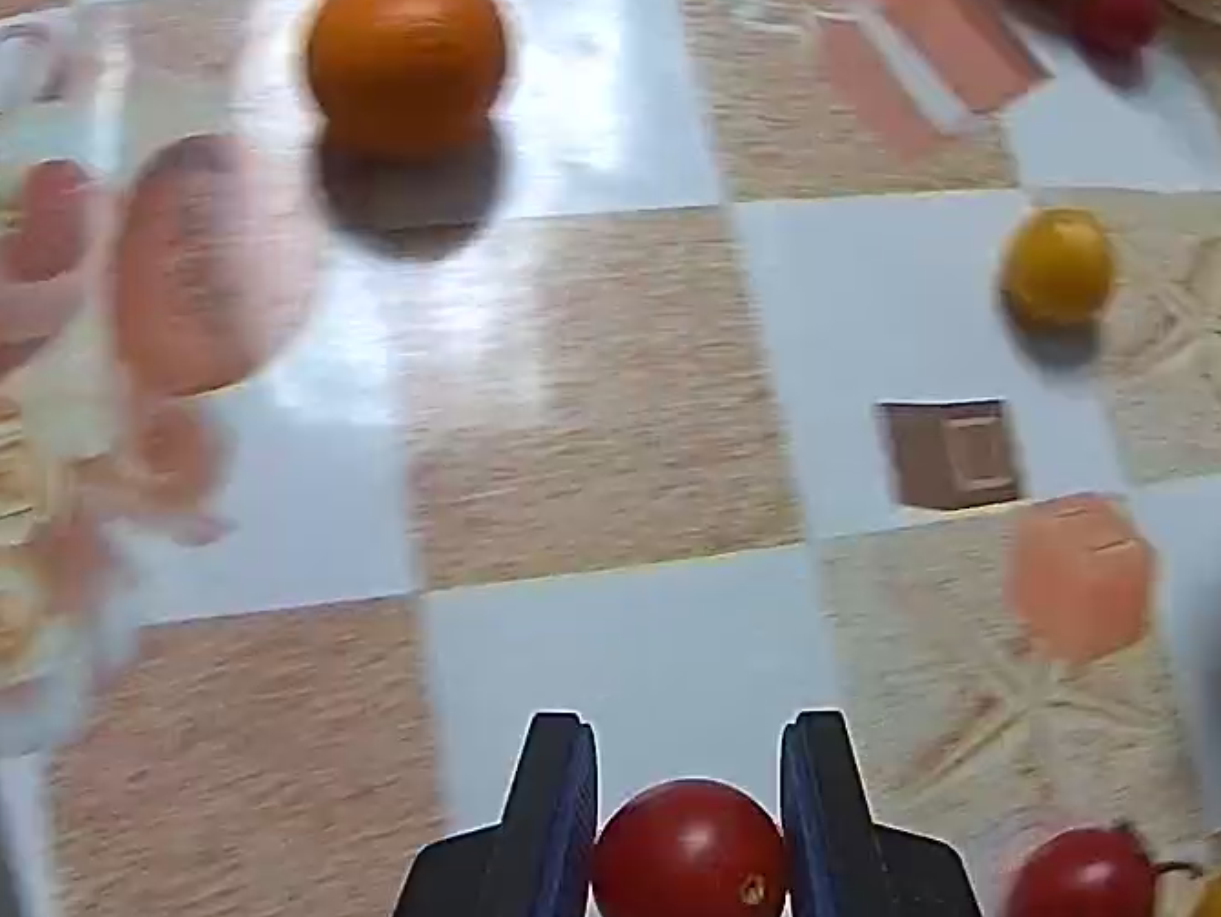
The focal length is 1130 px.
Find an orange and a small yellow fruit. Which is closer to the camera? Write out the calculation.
Orange: pixel (409, 37), depth ~ 17.3 cm
Small yellow fruit: pixel (1057, 268), depth ~ 19.6 cm
Comparison: 17.3 < 19.6
Answer: orange
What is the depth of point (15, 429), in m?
0.167
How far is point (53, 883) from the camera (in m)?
0.143
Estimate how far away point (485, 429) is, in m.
0.182
